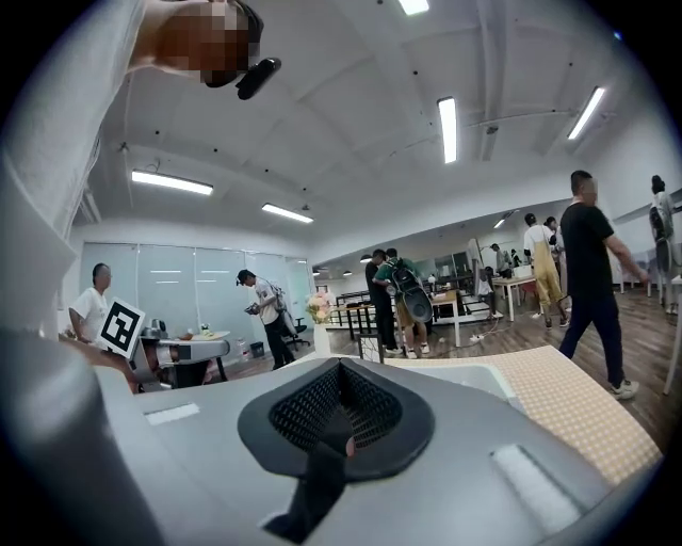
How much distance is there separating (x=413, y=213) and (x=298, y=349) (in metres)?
3.922

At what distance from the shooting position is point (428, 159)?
272.7cm

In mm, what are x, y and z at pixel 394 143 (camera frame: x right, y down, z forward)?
(982, -2436, 2419)

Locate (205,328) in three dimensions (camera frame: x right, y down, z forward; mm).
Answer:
(-2289, 906, 2152)

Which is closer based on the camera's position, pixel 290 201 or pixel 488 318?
pixel 488 318

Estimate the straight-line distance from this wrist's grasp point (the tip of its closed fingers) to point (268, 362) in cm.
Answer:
315.6

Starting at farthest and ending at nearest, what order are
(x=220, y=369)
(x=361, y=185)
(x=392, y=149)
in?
1. (x=361, y=185)
2. (x=392, y=149)
3. (x=220, y=369)

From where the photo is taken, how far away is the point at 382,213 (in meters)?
3.763

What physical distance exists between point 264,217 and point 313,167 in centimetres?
186.2

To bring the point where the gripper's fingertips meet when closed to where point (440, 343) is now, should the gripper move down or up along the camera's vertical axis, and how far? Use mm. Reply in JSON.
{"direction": "down", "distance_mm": 994}

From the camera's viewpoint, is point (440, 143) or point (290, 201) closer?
point (440, 143)

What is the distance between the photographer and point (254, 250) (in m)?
3.479

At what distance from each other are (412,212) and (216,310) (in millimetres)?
4537

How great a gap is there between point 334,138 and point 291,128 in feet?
2.364

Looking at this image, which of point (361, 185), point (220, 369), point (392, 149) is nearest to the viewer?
point (220, 369)

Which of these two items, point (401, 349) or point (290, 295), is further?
point (290, 295)

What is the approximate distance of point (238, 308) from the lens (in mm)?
2912

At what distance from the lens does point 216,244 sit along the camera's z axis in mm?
2794

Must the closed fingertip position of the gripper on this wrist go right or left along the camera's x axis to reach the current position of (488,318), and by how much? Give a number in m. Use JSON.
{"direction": "right", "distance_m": 2.668}

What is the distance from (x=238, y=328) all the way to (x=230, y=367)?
2.487 ft

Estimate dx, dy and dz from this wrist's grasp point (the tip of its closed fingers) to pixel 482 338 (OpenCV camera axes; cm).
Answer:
(204.1, 86.9, 170.2)

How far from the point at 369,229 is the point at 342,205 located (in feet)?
3.739

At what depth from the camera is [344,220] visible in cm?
436.3

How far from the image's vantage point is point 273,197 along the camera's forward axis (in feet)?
11.000

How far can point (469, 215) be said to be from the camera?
266.6 cm

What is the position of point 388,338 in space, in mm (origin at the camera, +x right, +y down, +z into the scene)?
(723, 987, 2353)

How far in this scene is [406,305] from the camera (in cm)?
188.6
